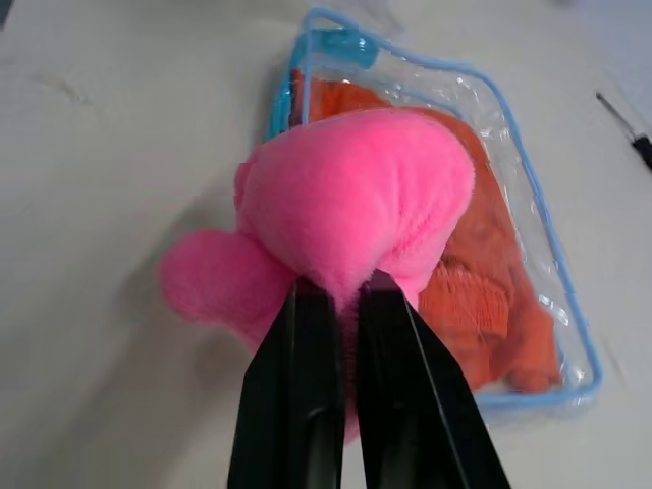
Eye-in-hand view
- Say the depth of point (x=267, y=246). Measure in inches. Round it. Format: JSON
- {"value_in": 4}
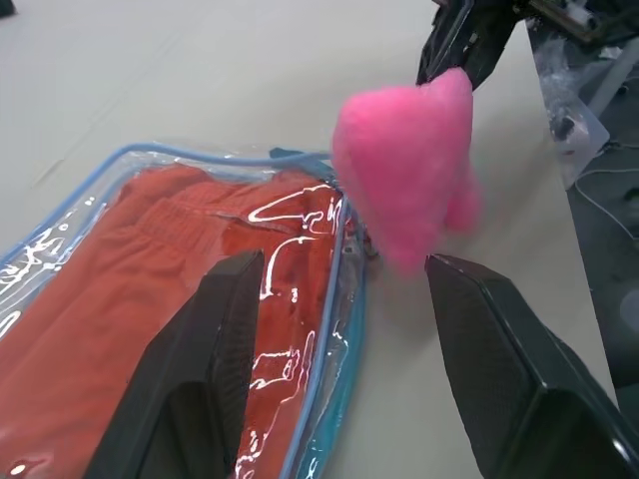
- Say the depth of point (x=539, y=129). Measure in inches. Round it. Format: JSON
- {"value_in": 13}
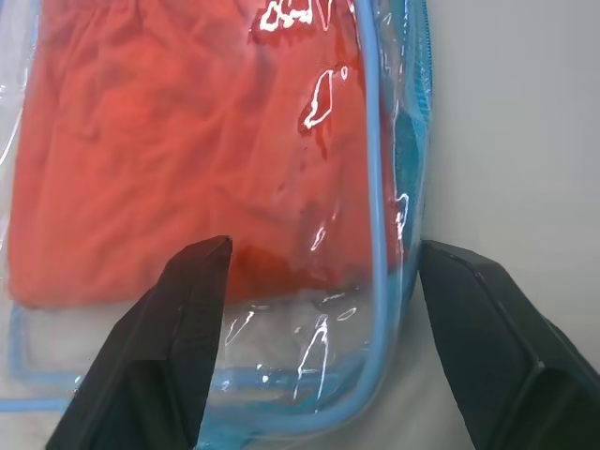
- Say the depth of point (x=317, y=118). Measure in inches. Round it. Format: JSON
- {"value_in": 4}
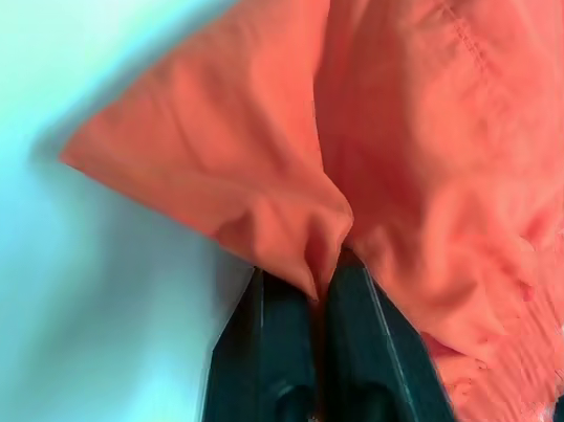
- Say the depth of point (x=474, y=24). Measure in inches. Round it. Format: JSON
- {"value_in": 4}
